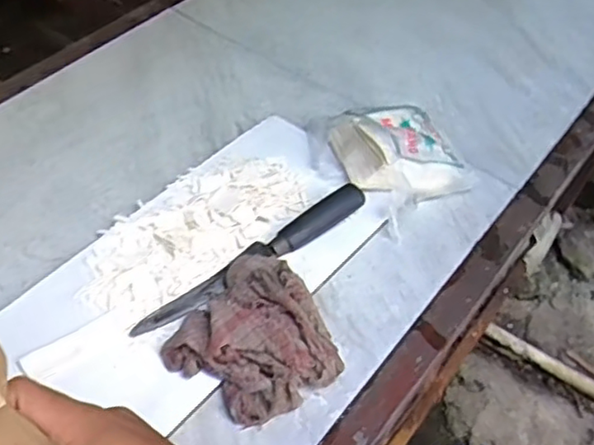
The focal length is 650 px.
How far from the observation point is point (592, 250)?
1445 mm

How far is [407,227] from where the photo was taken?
2.093 feet

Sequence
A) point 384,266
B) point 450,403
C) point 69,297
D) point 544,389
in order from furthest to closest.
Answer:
point 544,389 → point 450,403 → point 384,266 → point 69,297

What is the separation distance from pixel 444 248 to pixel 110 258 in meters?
0.314

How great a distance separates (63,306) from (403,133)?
0.363 metres

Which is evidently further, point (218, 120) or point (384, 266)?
point (218, 120)

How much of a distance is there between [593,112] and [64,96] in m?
0.612

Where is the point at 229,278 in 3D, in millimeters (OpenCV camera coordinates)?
(-58, 49, 553)

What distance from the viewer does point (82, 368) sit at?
19.56 inches

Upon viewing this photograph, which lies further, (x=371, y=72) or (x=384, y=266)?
(x=371, y=72)

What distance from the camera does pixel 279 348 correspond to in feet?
1.650

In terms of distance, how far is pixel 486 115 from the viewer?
30.38 inches

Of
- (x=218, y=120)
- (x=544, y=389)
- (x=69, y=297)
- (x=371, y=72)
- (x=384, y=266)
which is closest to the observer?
(x=69, y=297)

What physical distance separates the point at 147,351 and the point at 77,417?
7.65 inches

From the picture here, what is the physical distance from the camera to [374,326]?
563mm

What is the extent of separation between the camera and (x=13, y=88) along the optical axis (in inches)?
28.88

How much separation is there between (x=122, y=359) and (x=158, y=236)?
0.127 metres

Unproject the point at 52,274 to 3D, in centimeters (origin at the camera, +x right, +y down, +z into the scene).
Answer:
(-21.2, 4.6, 55.3)

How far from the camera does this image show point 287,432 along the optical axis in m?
0.490

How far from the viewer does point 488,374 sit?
1.242 metres

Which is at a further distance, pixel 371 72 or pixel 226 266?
pixel 371 72

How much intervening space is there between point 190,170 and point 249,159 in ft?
0.197

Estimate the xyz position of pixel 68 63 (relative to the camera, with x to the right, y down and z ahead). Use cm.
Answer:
(-26.7, -18.2, 77.0)
